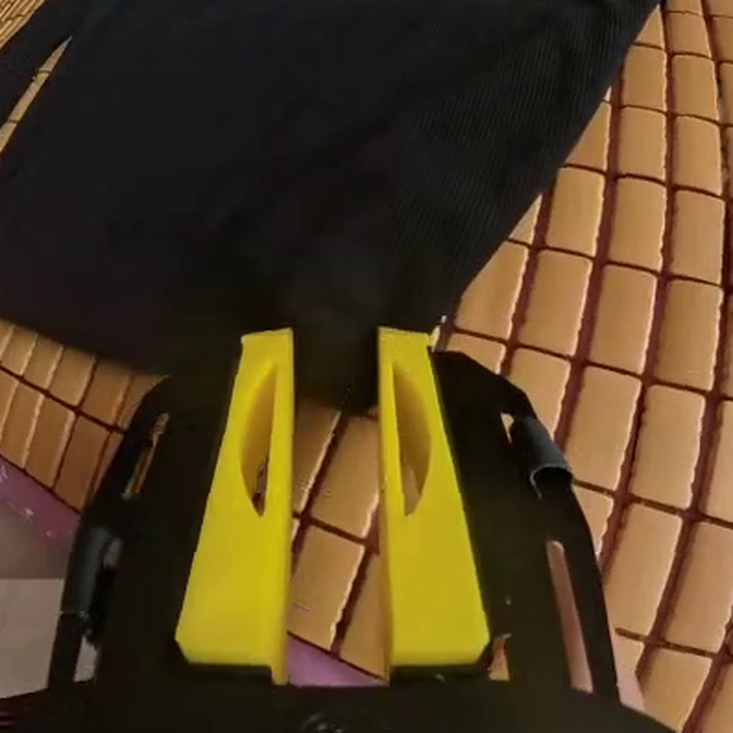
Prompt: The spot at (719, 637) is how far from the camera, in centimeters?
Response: 12.0 centimeters

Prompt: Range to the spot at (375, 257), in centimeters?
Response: 17.2 centimeters

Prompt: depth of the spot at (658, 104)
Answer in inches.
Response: 6.7 inches

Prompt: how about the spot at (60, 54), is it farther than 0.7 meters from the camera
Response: no

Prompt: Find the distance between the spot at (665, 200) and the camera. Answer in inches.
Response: 6.3 inches

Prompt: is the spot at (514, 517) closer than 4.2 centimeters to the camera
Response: no

